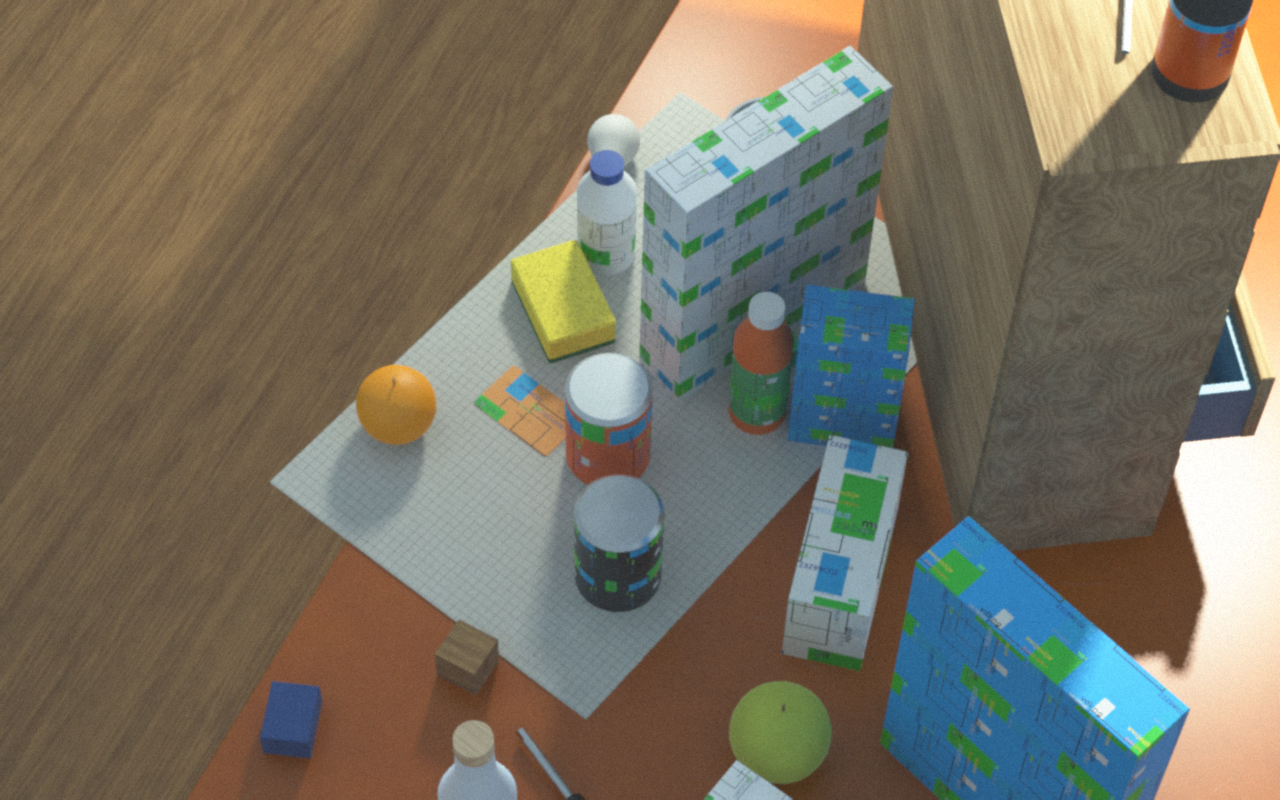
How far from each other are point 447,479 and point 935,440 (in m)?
0.428

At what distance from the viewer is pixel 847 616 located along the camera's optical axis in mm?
2274

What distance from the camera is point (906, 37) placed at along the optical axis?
240.7 cm

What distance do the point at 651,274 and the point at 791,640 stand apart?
33.1 cm

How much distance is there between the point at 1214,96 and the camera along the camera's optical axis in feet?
6.566

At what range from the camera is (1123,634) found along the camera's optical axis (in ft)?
7.773

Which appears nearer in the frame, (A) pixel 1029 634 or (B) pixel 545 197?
(A) pixel 1029 634

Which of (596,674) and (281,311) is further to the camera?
(281,311)

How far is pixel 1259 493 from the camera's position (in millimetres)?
2448

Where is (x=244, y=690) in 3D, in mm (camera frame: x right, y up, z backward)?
(-449, -330, -3189)

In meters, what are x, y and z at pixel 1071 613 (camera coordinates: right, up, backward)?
(0.312, -0.154, -2.033)

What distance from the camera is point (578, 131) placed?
11.932ft

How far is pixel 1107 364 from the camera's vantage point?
2.180 m

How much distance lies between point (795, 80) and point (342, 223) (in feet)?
4.335

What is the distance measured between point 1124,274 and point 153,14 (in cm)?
198.0

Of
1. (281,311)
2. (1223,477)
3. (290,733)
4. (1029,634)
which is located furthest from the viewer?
(281,311)

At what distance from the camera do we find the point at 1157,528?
95.53 inches

